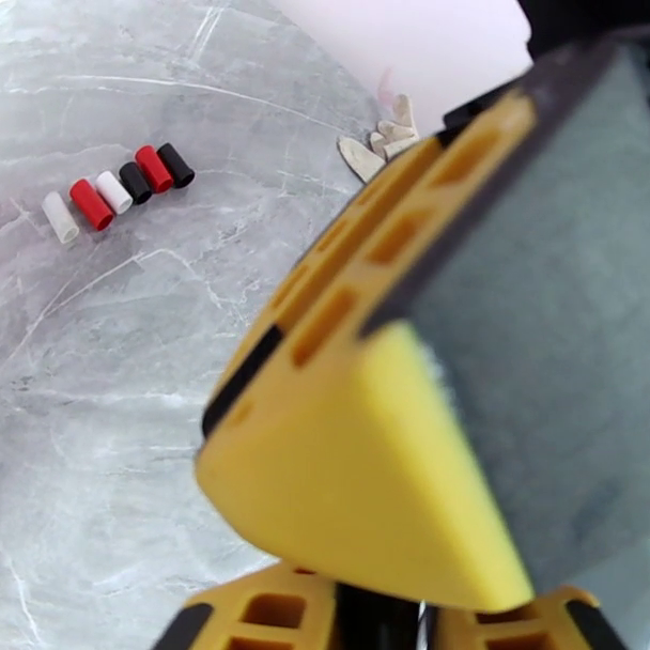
You're looking through the wrist camera. How would you move to aim straight at the pen caps? Use a full sentence.
To line the gripper up with the pen caps, it should move 0.186 metres to the left and 0.057 metres up.
How far does the camera sit from the pen caps? Use a full sentence.
From the look of it, the pen caps are 0.248 metres from the camera.
